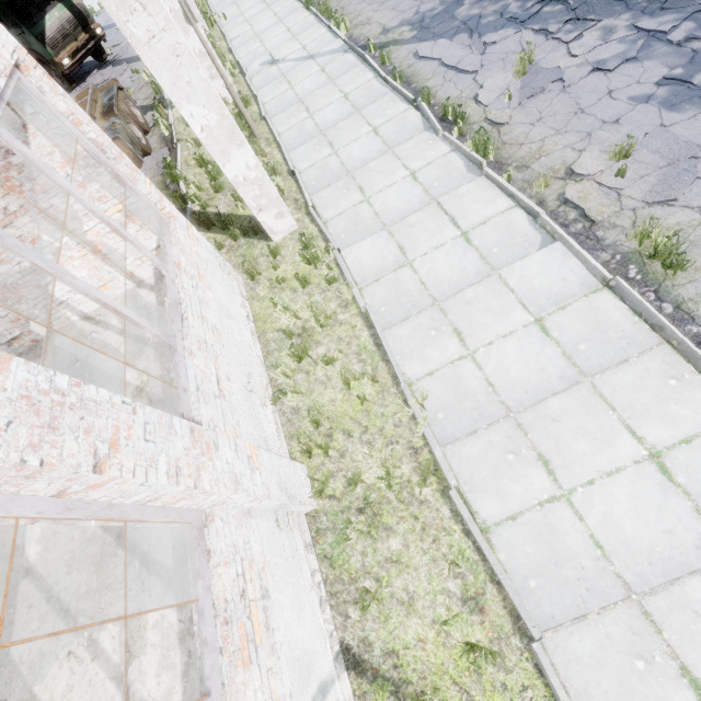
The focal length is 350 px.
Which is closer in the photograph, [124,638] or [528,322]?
[124,638]

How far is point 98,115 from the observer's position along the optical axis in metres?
10.3

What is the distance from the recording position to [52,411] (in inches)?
77.1

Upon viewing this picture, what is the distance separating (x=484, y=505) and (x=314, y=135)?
350 inches

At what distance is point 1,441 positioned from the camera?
5.45 ft

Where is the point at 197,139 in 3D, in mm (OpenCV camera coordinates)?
(-4683, -6462, 10742)

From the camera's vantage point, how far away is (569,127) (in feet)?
20.3

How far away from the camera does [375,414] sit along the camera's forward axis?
502 centimetres

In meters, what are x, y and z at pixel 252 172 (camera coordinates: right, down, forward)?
(-1.72, -3.13, 6.16)

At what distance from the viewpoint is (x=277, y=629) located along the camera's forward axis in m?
3.12

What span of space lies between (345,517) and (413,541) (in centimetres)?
95

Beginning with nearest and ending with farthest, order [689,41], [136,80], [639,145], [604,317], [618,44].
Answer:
1. [604,317]
2. [639,145]
3. [689,41]
4. [618,44]
5. [136,80]

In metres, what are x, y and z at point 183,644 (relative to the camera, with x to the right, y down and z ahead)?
(-1.60, 2.81, 3.35)

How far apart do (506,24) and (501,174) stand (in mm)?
4963

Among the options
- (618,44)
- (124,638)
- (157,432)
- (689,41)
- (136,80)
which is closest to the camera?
(157,432)

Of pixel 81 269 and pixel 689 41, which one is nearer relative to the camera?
pixel 81 269

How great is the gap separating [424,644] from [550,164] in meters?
7.16

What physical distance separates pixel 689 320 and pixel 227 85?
1021 centimetres

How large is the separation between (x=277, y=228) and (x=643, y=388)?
257 inches

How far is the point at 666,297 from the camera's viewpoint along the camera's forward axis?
4445 millimetres

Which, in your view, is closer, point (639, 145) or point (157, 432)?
point (157, 432)

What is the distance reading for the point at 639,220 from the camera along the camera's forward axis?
5008mm

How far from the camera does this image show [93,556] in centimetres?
409
